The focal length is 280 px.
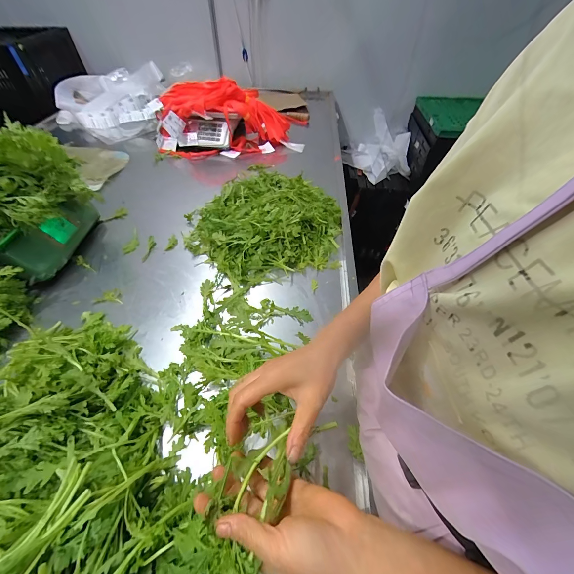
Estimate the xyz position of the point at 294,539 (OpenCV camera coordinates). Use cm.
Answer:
(0.6, 19.3, 21.2)

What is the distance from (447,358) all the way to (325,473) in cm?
25.2

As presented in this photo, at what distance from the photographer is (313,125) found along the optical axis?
1.06 m

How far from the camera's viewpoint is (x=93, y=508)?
0.27 m

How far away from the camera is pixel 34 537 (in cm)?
24.5

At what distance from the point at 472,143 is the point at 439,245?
79 millimetres

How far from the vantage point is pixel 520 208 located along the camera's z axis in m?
0.18

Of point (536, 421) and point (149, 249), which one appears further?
point (149, 249)

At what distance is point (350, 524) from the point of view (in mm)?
217

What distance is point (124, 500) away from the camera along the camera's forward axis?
0.29m

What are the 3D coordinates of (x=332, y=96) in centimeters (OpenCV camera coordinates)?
(21.2, -88.5, 128.3)

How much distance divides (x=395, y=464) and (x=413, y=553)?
79 millimetres

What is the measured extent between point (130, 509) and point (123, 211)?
611 millimetres

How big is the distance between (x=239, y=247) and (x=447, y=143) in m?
1.00

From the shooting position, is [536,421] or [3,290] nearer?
[536,421]

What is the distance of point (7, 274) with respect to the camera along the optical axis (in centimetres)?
44.8

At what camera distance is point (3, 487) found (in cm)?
27.2

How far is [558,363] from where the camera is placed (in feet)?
0.47

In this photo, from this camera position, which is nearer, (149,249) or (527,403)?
(527,403)

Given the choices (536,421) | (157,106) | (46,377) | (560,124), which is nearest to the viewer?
(536,421)

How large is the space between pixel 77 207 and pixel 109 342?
0.34 metres

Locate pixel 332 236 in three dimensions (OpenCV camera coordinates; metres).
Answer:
(0.105, -0.118, 0.643)

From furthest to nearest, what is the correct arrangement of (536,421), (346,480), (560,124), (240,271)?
(240,271) → (346,480) → (560,124) → (536,421)
